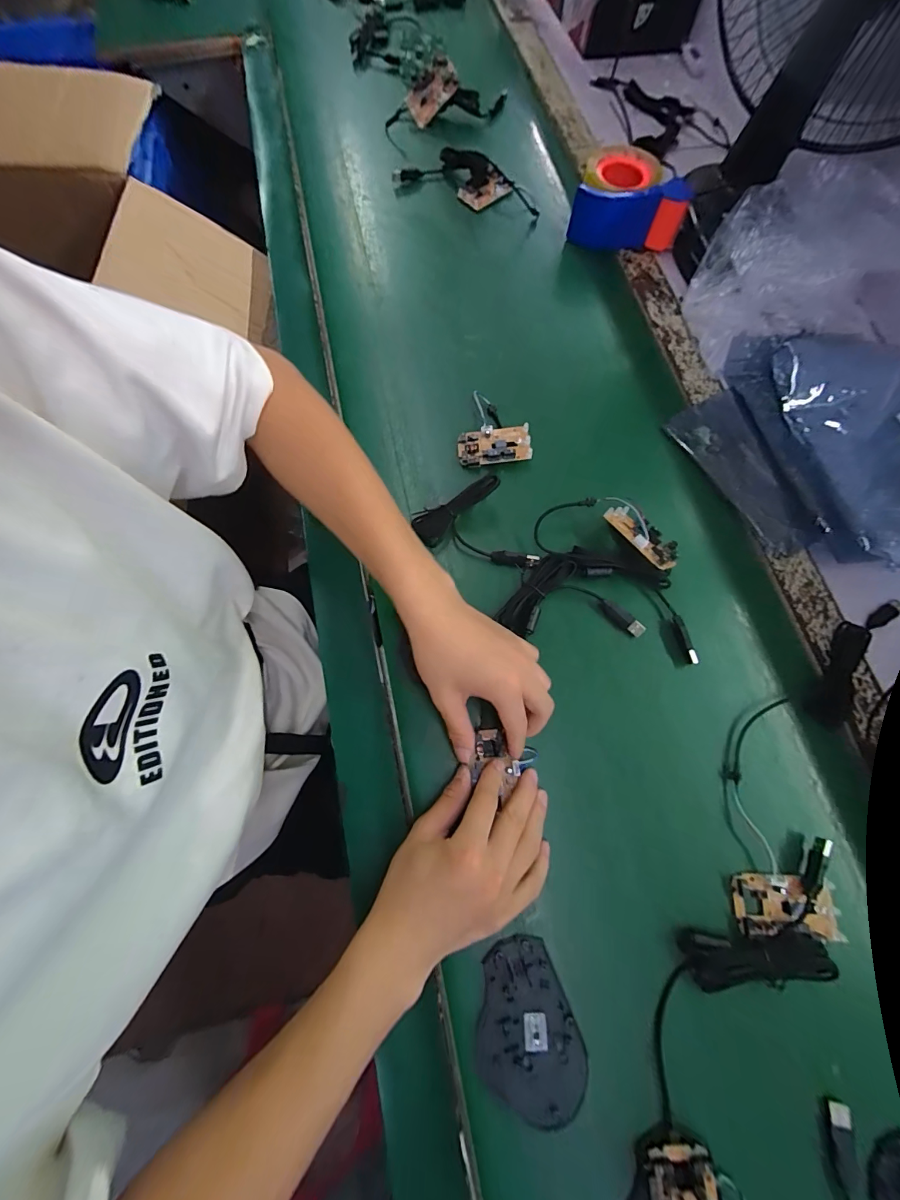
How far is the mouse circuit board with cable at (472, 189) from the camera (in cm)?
60.5
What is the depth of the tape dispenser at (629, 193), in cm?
57.8
